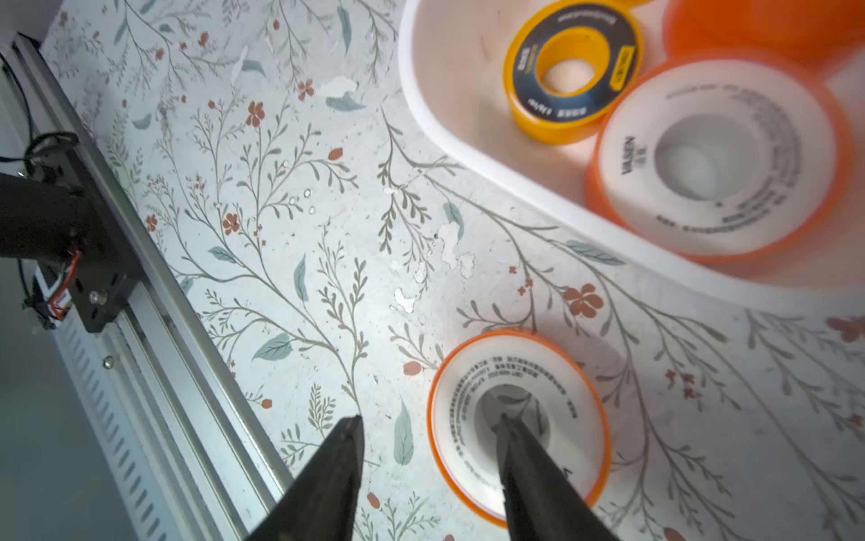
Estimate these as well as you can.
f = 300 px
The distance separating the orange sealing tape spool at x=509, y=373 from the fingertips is 0.046 meters.
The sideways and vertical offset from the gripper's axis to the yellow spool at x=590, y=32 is 0.068 meters to the right and 0.113 meters up.
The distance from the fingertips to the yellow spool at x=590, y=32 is 0.162 meters.
